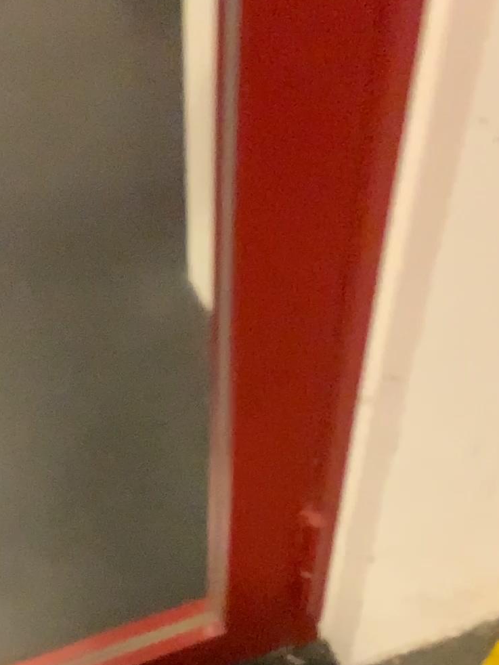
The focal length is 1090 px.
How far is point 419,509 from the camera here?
3.70 ft

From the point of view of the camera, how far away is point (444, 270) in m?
0.88

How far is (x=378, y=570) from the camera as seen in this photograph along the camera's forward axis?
3.95 ft

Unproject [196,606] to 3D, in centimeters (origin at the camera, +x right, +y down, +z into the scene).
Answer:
(-6, 33, 128)

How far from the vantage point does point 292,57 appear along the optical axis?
0.75 metres

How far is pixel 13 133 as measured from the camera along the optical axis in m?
2.14

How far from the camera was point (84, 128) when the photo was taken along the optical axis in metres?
2.16

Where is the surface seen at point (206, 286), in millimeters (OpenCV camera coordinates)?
(-56, -59, 1422)

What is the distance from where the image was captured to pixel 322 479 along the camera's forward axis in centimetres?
112

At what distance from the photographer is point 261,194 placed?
2.70 ft

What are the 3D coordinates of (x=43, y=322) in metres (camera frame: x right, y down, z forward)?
(-0.33, -0.02, 1.78)

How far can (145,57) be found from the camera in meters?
2.34
